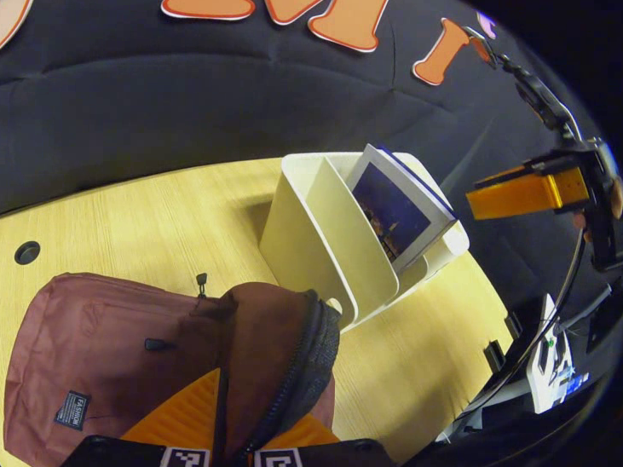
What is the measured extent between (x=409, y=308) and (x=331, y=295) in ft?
0.93

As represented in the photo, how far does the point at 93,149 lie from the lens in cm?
32.6

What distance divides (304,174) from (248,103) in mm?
183

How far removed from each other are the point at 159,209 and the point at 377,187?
0.39 meters

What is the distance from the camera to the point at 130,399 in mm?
185

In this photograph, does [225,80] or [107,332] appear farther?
[225,80]

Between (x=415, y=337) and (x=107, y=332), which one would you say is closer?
(x=107, y=332)

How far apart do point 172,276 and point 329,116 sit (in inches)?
19.70

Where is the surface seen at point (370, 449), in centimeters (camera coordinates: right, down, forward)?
(2.8, 7.7, 6.3)

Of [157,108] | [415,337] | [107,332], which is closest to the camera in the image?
[107,332]

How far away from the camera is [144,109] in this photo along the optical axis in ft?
1.05

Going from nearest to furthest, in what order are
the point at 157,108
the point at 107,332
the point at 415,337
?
1. the point at 107,332
2. the point at 157,108
3. the point at 415,337

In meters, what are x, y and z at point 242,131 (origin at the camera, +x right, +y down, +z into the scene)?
(-0.121, -0.233, 0.498)

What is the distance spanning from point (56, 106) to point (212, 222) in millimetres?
360

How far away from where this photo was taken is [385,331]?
1.519 feet

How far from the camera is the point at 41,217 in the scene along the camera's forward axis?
337 millimetres

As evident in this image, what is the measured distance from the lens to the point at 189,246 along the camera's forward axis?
16.79 inches

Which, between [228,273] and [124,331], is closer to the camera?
[124,331]

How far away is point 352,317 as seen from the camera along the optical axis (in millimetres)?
299

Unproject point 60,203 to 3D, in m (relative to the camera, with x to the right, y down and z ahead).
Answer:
(-0.487, -0.094, 0.375)

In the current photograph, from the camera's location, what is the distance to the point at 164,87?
0.31 meters

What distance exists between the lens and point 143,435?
56 millimetres

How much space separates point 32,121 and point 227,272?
421 mm
